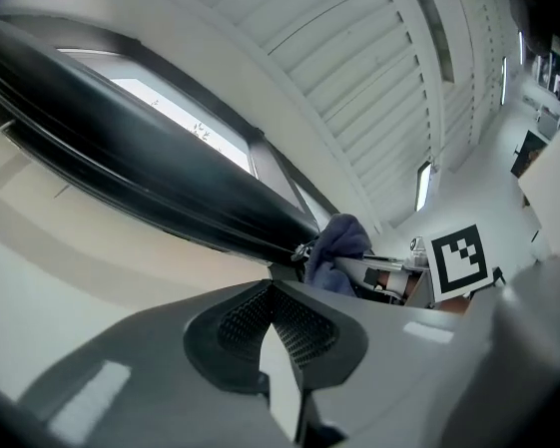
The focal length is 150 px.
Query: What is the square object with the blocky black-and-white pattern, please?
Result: A fiducial marker.
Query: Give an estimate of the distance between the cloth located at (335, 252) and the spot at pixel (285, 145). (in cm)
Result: Approx. 100.8 centimetres.
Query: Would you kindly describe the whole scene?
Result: This is a wide-angle, tilted view of a bright indoor room with a white slatted ceiling and strip lights. A grey gripper fills the lower part of the picture, with a dark-framed window at the upper left. Toward the right are a bunched-up dark blue cloth, a black-and-white marker and some assorted clutter.
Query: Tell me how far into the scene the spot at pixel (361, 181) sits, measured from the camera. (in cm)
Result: Approx. 166.7 centimetres.
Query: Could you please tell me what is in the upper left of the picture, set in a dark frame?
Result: A window.
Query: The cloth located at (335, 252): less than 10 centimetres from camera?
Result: No.
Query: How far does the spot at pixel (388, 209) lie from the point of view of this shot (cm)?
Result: Approx. 234.0 centimetres.
